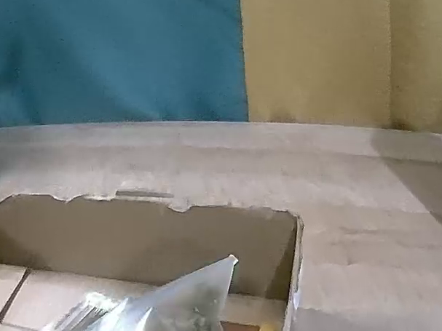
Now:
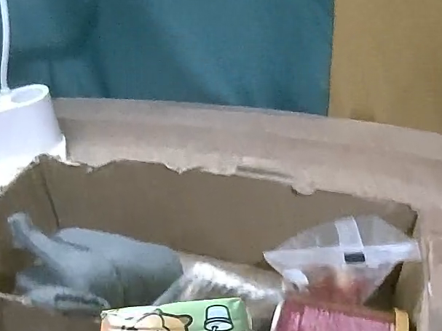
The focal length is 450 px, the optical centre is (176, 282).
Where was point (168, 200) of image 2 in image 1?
[63, 228]
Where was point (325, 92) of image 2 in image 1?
[242, 98]
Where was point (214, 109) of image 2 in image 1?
[136, 128]
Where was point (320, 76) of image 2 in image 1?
[235, 83]
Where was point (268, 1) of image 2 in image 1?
[176, 15]
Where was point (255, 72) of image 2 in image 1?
[172, 87]
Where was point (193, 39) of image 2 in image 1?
[109, 61]
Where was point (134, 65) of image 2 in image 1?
[57, 92]
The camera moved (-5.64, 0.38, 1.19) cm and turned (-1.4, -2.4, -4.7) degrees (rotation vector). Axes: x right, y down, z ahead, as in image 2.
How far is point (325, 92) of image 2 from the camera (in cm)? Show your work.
Match in image 1: (242, 98)
Lens distortion: too large to triangulate
Depth ~ 46.5 cm
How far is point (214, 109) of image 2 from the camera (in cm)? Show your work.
Match in image 1: (136, 128)
Lens distortion: too large to triangulate
Depth ~ 51.0 cm
